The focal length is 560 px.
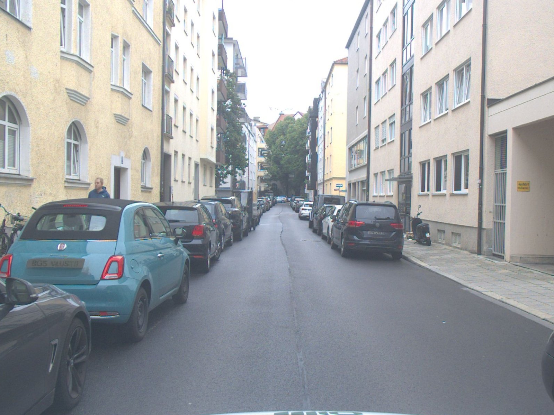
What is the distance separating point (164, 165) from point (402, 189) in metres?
12.2

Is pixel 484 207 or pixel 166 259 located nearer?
pixel 166 259

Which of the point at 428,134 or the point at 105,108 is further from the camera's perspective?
the point at 428,134

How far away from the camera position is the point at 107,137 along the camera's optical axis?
60.2 feet

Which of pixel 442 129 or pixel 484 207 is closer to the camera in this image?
pixel 484 207

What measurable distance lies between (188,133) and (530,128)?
78.2 feet

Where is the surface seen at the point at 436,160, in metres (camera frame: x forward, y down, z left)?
(21.38, -1.73, -6.14)

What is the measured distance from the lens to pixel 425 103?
2361 cm

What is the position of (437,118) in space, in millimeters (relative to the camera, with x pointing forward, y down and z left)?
(21221, -3263, -6137)

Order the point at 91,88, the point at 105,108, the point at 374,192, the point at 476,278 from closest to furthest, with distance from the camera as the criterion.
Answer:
the point at 476,278 → the point at 91,88 → the point at 105,108 → the point at 374,192

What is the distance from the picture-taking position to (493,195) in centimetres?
1583

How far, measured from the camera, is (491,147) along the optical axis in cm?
1557

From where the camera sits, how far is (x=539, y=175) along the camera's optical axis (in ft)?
46.6

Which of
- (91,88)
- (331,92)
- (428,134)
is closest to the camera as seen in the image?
(91,88)

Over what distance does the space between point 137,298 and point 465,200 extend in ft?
46.2

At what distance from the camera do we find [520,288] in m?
10.4

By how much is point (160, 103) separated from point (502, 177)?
53.9ft

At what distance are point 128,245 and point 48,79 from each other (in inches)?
359

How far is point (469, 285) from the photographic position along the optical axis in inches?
435

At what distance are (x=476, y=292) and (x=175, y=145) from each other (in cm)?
2246

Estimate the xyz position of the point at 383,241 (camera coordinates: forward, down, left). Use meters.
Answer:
(15.79, 0.93, -3.01)

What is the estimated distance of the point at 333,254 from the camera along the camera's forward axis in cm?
1721

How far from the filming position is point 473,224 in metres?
16.9
